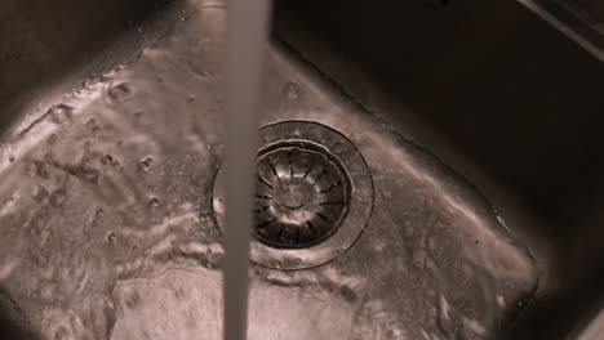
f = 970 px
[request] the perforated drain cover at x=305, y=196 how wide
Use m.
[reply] That'd be about 0.11 metres.
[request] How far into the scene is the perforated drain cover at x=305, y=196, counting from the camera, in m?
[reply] I'd say 0.68 metres.
